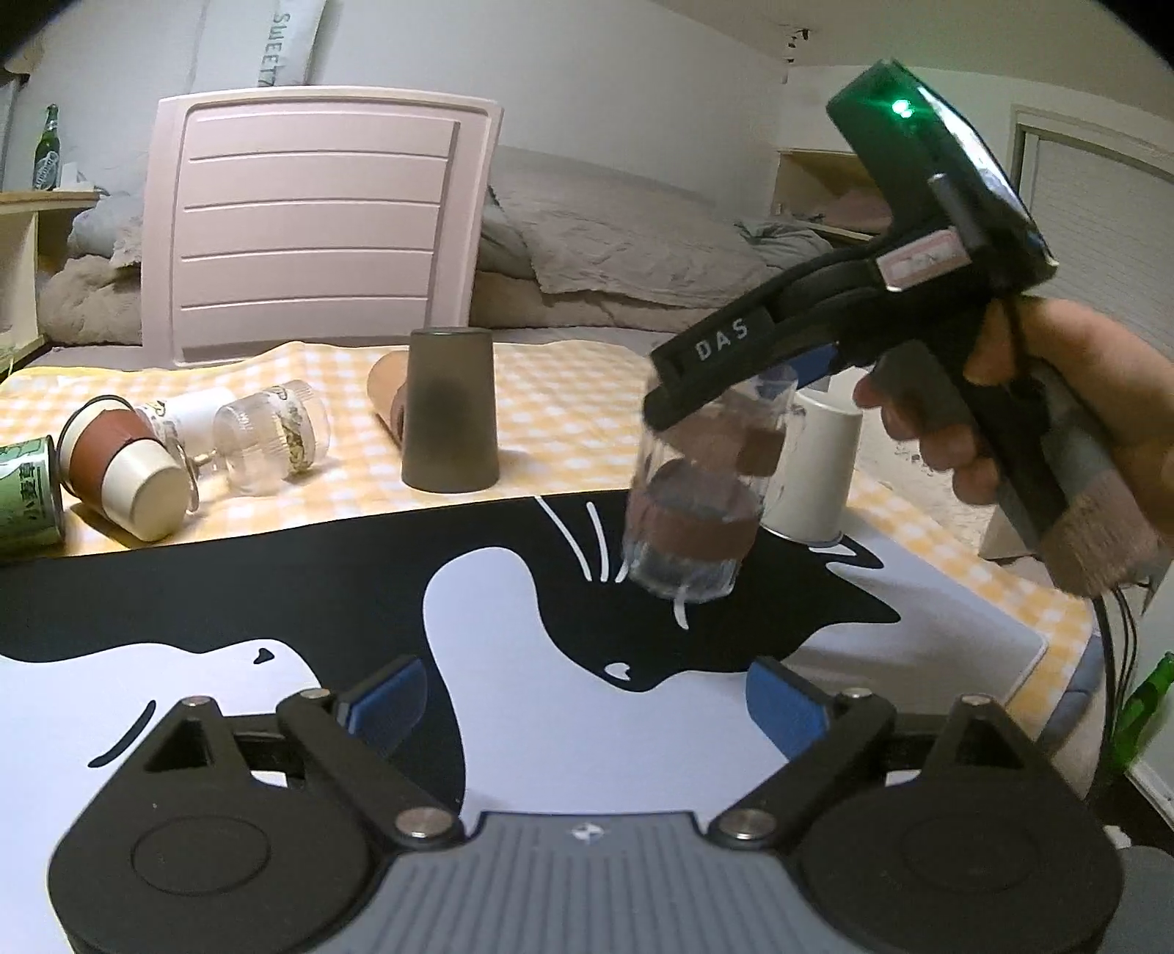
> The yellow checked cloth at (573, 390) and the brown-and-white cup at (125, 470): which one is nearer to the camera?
brown-and-white cup
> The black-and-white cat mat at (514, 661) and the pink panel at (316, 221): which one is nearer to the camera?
black-and-white cat mat
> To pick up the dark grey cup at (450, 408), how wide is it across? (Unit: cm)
7
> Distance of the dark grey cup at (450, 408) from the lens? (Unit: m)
0.37
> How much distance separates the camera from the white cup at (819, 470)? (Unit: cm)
38
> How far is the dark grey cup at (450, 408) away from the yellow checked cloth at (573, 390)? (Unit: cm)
29
